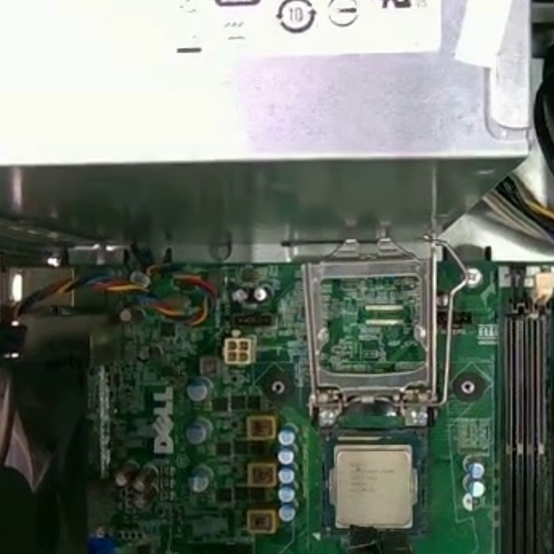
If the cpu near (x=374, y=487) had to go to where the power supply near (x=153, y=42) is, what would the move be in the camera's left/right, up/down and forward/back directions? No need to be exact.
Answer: 0.05 meters left, 0.12 meters up and 0.14 meters back
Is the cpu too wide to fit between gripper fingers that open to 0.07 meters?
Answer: nope
